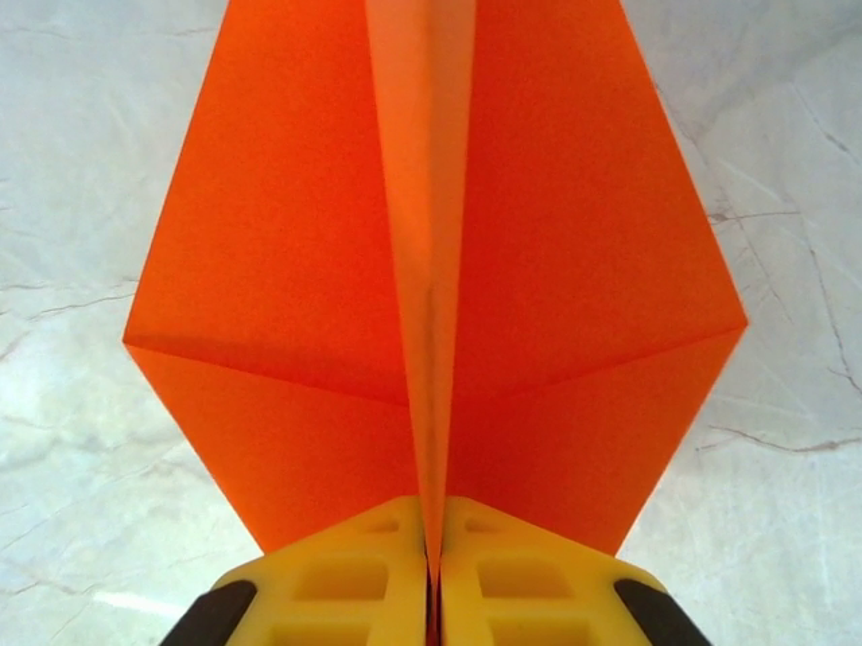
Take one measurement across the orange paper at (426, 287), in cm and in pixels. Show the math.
Real size ≈ 12.2 cm
Opposite edges: (140, 287), (732, 287)
Apparent size = 732 - 140 = 592 px
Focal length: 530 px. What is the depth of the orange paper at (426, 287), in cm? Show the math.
Depth = focal length × real size / apparent size = 530 × 12.2 / 592 = 10.9 cm
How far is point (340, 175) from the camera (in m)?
0.103
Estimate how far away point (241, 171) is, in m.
0.106
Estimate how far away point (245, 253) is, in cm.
10.8
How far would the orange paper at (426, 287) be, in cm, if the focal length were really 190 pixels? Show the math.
Depth = focal length × real size / apparent size = 190 × 12.2 / 592 = 3.9 cm
